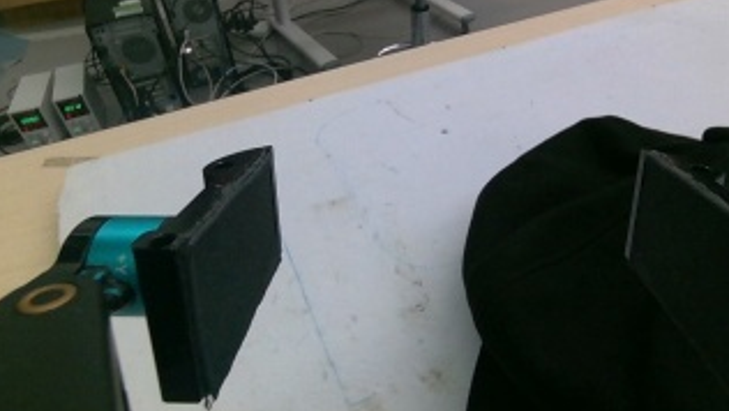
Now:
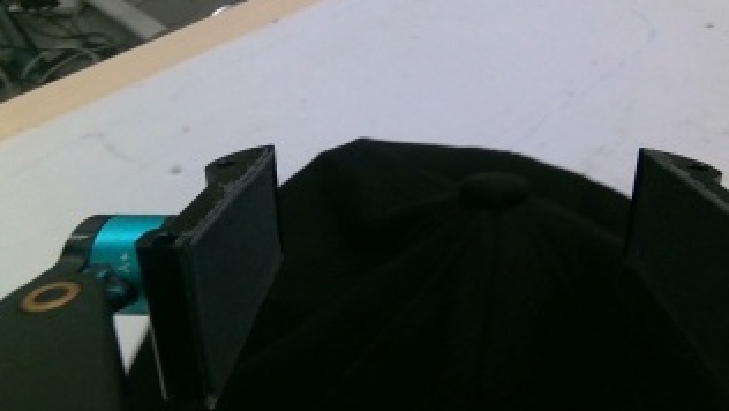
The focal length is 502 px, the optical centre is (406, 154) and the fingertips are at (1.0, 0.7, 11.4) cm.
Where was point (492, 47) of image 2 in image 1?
[680, 88]
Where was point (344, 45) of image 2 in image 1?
[559, 72]
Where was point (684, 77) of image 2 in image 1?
out of view
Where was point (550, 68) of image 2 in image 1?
out of view
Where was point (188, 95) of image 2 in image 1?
[443, 89]
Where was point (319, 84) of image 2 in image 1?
[542, 94]
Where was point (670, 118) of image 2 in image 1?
out of view
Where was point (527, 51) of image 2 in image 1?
[710, 95]
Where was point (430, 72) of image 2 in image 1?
[629, 98]
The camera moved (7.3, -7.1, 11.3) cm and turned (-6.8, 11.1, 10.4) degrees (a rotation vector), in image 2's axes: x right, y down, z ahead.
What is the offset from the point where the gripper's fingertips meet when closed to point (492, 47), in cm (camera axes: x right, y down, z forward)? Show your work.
Same point in image 1: (680, 88)
Lens distortion: small
Corrected for the turn = (680, 88) rotated by (6.8, -11.1, -10.4) degrees = (550, -4)
Parallax in x = 550 - 492 = 58 px
Pixels from centre = 550 - 406 = 144 px
Depth = (focal length * move right - pixels from centre * move ahead) / parallax = (502 * 7.3 - 144 * 11.3) / 58 = (3664.6 - 1627.2) / 58 = 2037.4 / 58 = 35.1 cm
Right of the camera = (x - centre x) * depth / focal length = (492 - 406) * 35.1 / 502 = 6.0 cm
Down from the camera = (y - centre y) * depth / focal length = (47 - 154) * 35.1 / 502 = -7.5 cm
Offset = (right, down, depth) - fingertips = (6.0, -7.5, 35.1) - (1.0, 0.7, 11.4) = (5.0, -8.2, 23.7) cm
Would closing now pinch that exact spot? no
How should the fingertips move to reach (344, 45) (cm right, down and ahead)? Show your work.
Same point in image 1: (559, 72)
Lens distortion: small
Corrected for the turn = (559, 72) rotated by (6.8, -11.1, -10.4) degrees = (438, -4)
Parallax in x = 438 - 344 = 94 px
Pixels from centre = 438 - 406 = 32 px
Depth = (focal length * move right - pixels from centre * move ahead) / parallax = (502 * 7.3 - 32 * 11.3) / 94 = (3664.6 - 361.6) / 94 = 3303 / 94 = 35.1 cm
Right of the camera = (x - centre x) * depth / focal length = (344 - 406) * 35.1 / 502 = -4.3 cm
Down from the camera = (y - centre y) * depth / focal length = (45 - 154) * 35.1 / 502 = -7.6 cm
Offset = (right, down, depth) - fingertips = (-4.3, -7.6, 35.1) - (1.0, 0.7, 11.4) = (-5.3, -8.3, 23.7) cm
Would closing now pinch that exact spot? no
